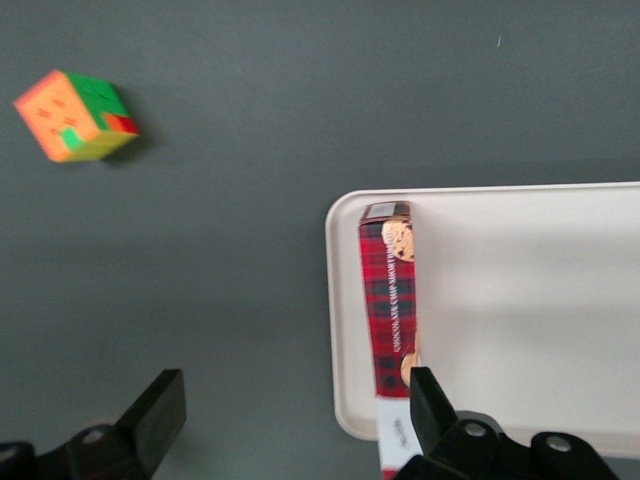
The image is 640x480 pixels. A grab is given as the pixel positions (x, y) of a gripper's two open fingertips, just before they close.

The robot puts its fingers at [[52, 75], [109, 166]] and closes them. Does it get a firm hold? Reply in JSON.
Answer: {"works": true}

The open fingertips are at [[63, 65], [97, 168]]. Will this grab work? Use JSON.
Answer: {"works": true}

